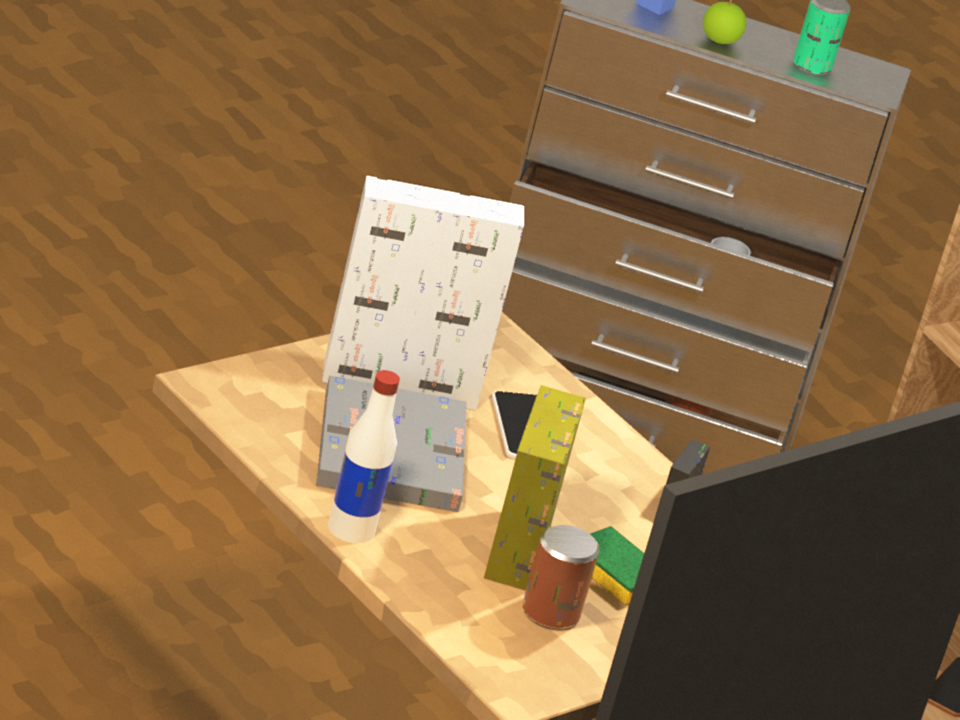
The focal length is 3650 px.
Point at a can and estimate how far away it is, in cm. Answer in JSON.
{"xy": [560, 576], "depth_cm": 441.9}
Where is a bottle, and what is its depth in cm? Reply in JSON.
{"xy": [366, 465], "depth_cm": 446.3}
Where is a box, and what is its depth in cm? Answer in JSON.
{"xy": [534, 485], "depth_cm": 443.8}
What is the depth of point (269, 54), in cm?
717.1
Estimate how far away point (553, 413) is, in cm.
450.2
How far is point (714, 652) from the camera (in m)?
4.177
